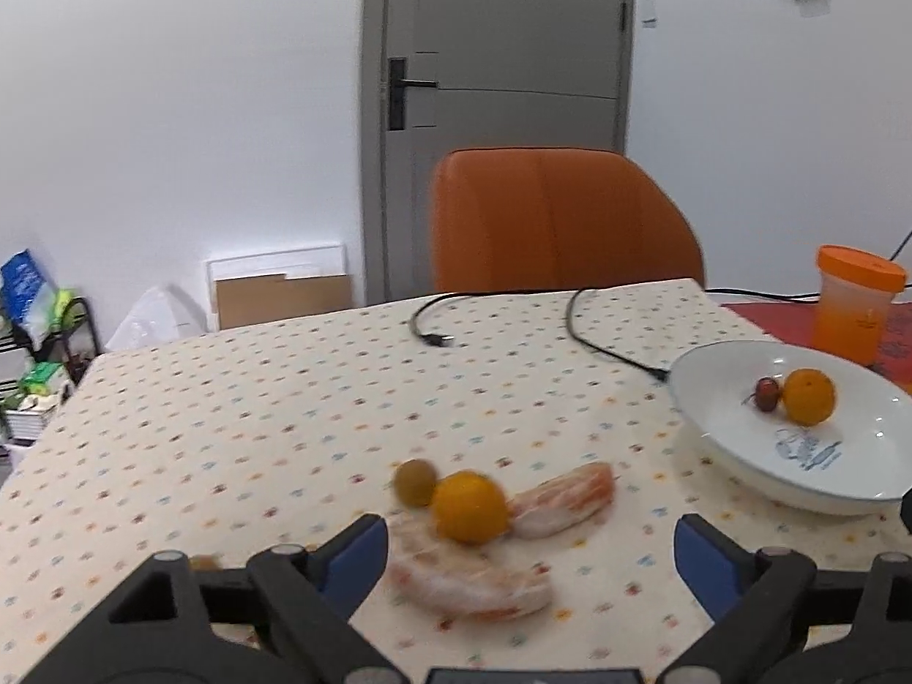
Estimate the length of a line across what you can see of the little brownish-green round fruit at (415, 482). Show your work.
Actual span ≈ 2.7 cm
Edges: (415, 459), (415, 508)
Apparent span = 508 − 459 = 49 px
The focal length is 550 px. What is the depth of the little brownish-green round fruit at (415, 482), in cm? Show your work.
Distance = focal length × actual span / apparent span = 550 × 2.7 / 49 = 30.3 cm
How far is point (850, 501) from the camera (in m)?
0.25
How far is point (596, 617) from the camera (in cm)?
22.8
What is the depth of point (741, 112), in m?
1.18
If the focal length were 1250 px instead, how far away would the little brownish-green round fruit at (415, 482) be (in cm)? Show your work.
Distance = focal length × actual span / apparent span = 1250 × 2.7 / 49 = 68.9 cm
